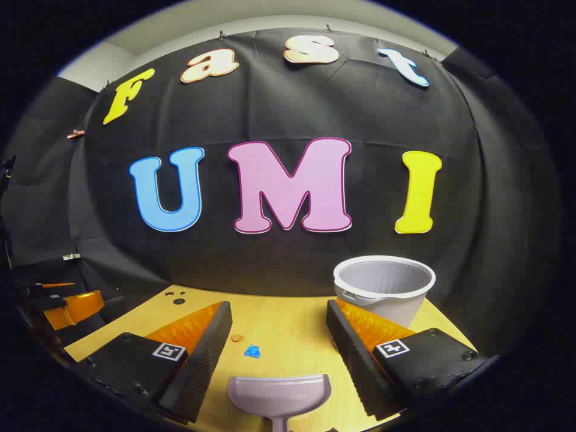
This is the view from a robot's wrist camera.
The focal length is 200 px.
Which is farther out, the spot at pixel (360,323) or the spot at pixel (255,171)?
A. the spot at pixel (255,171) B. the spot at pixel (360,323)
A. the spot at pixel (255,171)
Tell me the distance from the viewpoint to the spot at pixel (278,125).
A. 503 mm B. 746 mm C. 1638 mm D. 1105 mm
A. 503 mm
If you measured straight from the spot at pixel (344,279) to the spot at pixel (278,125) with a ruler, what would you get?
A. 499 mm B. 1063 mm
A. 499 mm
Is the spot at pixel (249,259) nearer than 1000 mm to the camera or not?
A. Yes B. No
A. Yes
